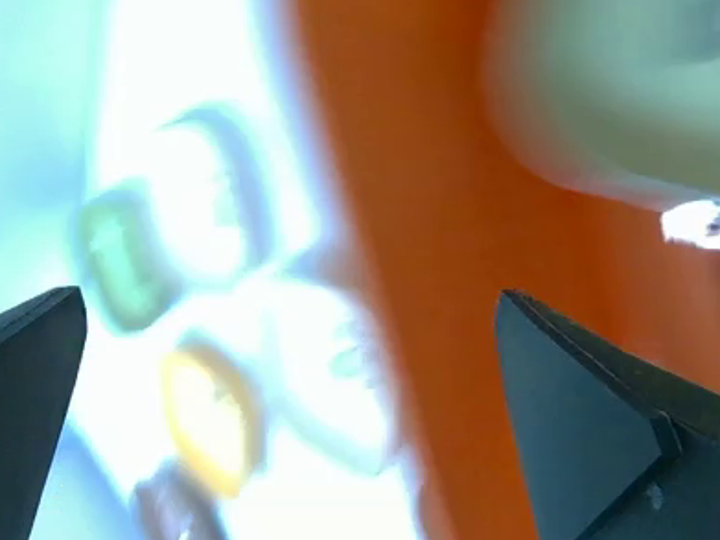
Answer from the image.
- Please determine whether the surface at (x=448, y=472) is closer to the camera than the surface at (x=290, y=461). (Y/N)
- Y
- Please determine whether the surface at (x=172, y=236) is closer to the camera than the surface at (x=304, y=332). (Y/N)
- N
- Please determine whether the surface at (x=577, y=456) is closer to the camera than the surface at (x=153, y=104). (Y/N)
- Y
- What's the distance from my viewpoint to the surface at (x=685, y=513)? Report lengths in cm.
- approximately 7.7 cm
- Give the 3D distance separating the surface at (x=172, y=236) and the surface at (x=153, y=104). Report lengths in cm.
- approximately 12.6 cm
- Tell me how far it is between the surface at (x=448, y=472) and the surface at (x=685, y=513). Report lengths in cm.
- approximately 22.5 cm
